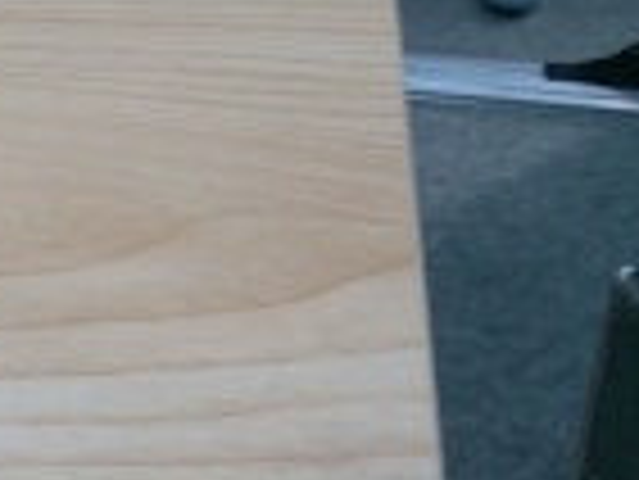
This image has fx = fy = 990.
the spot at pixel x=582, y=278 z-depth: 109.2 centimetres
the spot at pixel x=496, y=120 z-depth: 127.7 centimetres
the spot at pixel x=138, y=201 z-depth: 18.5 centimetres
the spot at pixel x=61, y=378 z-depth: 15.2 centimetres
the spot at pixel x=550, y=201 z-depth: 117.4 centimetres
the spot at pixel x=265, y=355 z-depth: 16.1 centimetres
